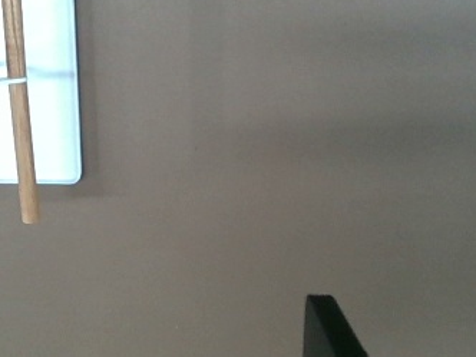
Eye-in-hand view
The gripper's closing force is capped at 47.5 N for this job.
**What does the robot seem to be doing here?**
It seems to be working over a mostly bare surface near a white item, though the exact task isn't clear.

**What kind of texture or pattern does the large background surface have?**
Plain and mostly smooth, with soft shadows

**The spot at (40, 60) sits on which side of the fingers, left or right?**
left

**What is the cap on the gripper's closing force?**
The closing force is capped at 47.5 N.

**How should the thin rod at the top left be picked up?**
Grip it gently across its narrow width

